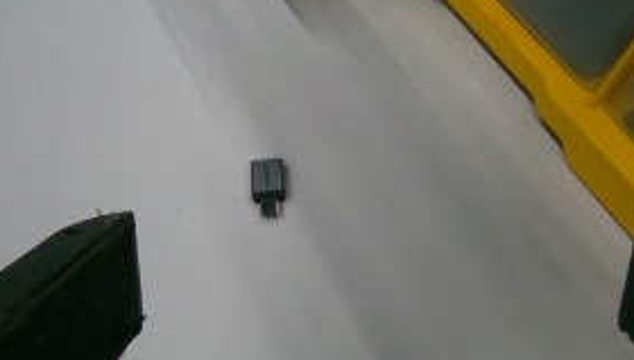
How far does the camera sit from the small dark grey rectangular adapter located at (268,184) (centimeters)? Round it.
21 cm

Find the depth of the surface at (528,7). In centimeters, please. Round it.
22 cm

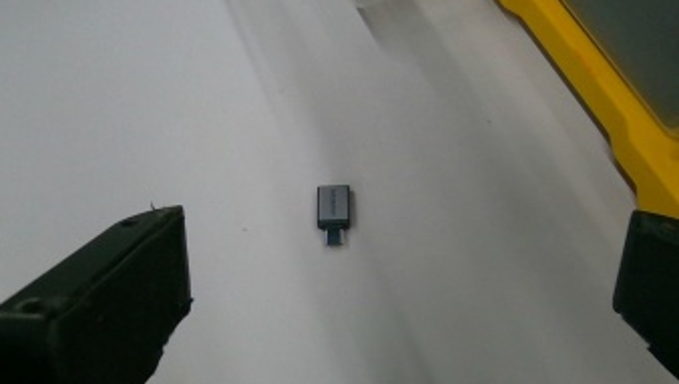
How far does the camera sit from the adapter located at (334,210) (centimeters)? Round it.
19 cm

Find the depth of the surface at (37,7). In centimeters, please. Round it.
25 cm

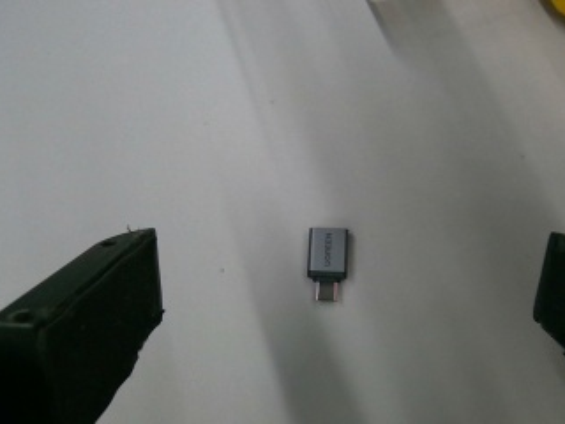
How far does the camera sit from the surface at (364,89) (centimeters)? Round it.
16 cm

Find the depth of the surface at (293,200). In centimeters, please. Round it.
15 cm

